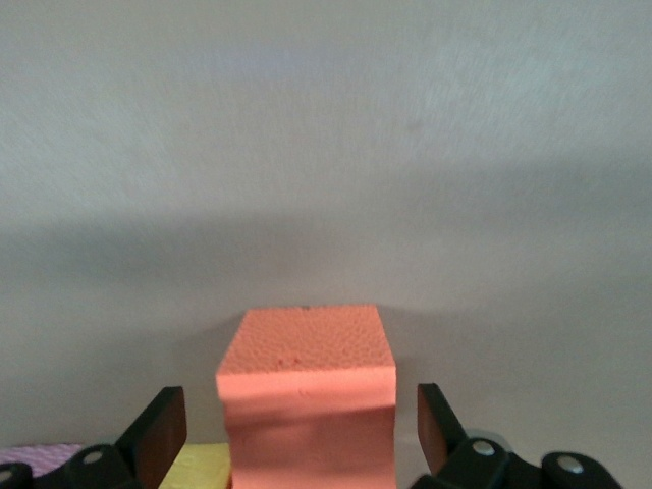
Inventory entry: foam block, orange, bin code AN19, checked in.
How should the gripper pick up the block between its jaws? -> Lower the jaws around opposite sides of the block and close them gently before lifting.
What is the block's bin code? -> AN19
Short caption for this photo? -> A robot gripper's black jaws reach toward an orange block on a grey surface.
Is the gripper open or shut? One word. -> Open
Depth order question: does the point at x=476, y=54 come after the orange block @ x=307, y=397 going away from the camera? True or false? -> true
